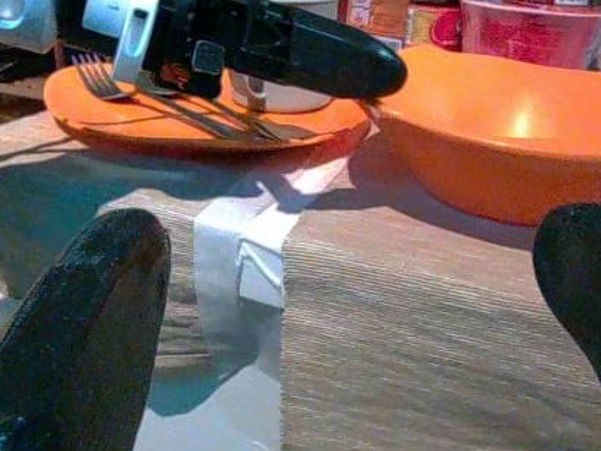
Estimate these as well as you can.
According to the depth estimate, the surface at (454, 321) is 239 millimetres from the camera.
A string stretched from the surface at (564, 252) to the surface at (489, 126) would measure 290 millimetres.
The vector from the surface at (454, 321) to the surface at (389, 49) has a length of 116 millimetres.
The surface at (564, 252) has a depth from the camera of 92 millimetres.
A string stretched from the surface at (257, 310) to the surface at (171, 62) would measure 120 millimetres.
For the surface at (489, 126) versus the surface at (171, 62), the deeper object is the surface at (489, 126).
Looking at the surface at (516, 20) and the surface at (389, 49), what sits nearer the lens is the surface at (389, 49).
